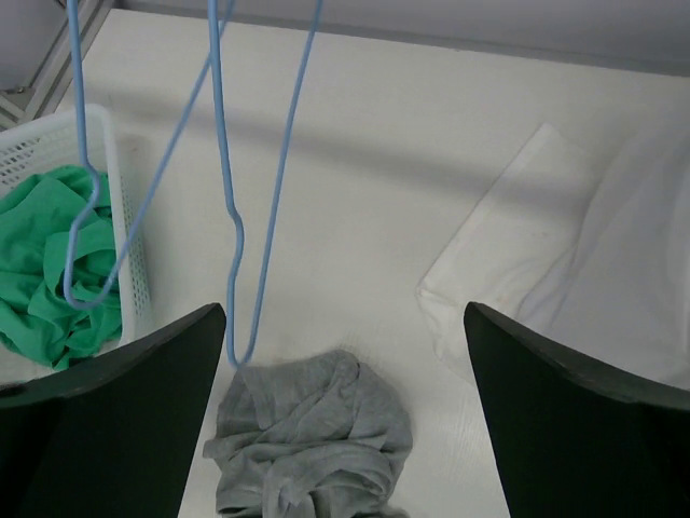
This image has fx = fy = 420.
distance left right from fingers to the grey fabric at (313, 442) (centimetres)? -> About 3.3 cm to the left.
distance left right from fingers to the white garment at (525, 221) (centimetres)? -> About 22.1 cm to the right.
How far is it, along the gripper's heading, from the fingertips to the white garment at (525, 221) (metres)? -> Approximately 0.287 m.
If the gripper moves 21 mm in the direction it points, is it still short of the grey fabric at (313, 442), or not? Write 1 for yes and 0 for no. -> 1
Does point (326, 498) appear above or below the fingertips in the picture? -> Point (326, 498) appears below the fingertips in the picture.
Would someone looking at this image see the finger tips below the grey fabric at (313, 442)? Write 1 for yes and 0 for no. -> 0.
